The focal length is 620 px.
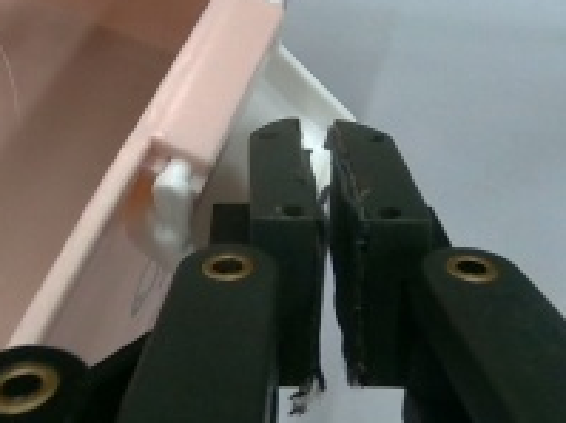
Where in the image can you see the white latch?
(305, 123)

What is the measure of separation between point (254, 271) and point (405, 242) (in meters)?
0.02

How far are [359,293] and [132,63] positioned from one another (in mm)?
186

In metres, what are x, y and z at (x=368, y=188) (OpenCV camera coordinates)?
(0.012, -0.003, 0.090)

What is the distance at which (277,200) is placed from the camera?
0.289ft

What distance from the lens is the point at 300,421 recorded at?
19.2 cm

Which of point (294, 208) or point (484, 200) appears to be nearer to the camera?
point (294, 208)

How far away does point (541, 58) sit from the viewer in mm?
284

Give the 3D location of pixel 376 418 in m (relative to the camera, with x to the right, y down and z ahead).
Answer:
(0.029, 0.065, 0.197)

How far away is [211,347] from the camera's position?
0.206 ft

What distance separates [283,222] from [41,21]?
0.662 feet

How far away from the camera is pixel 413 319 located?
0.08 metres

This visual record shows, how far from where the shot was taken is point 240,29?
8.4cm

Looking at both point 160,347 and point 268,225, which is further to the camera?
point 268,225

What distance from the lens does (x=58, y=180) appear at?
21.4cm

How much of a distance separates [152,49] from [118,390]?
202 mm

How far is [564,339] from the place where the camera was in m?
0.06

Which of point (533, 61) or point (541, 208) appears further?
point (533, 61)
